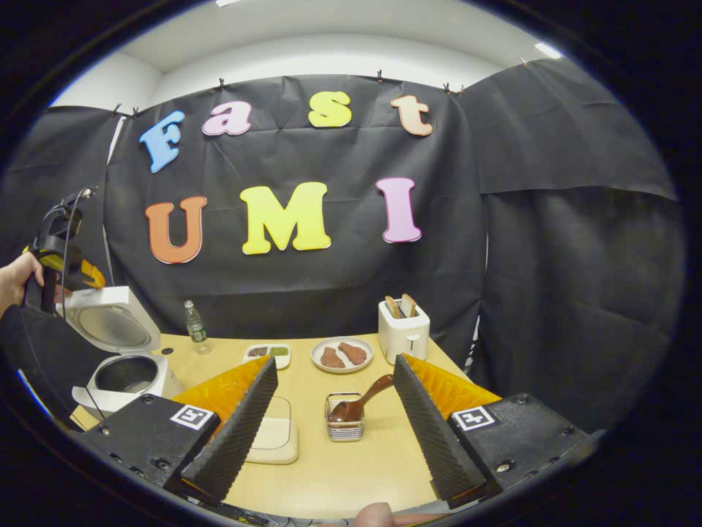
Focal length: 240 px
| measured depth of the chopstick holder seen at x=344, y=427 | 33.7 cm |
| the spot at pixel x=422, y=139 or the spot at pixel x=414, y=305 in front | the spot at pixel x=414, y=305 |
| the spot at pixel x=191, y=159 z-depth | 75.9 cm |
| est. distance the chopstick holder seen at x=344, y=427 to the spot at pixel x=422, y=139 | 127.0 cm |
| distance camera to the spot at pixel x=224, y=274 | 85.0 cm |
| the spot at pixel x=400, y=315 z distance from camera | 69.5 cm |
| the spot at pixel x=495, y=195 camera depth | 93.4 cm |
